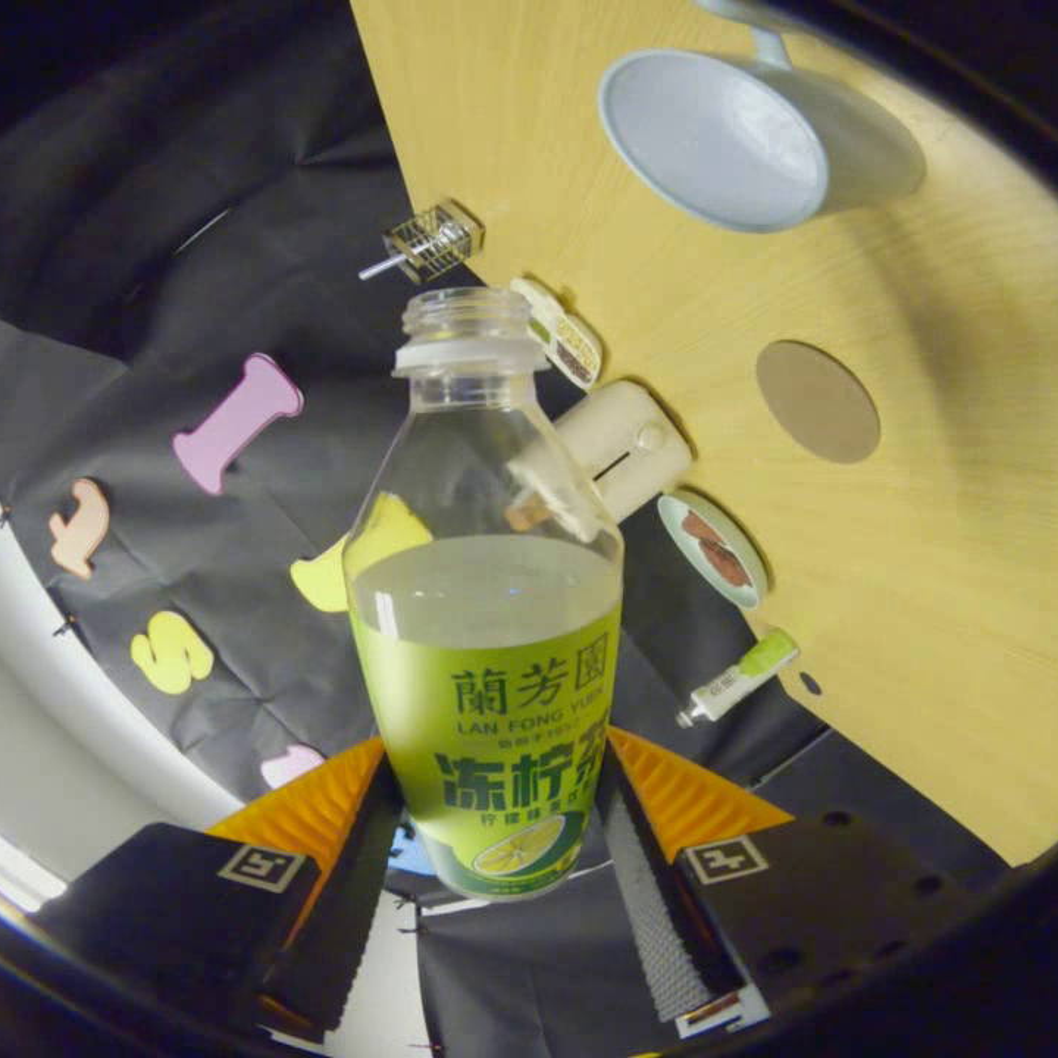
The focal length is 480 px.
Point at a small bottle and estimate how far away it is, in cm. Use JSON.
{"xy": [482, 553], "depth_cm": 8.7}
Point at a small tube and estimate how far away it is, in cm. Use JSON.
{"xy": [717, 695], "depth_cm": 57.3}
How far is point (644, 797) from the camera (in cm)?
9.4
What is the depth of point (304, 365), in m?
0.718
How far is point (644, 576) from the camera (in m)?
0.770
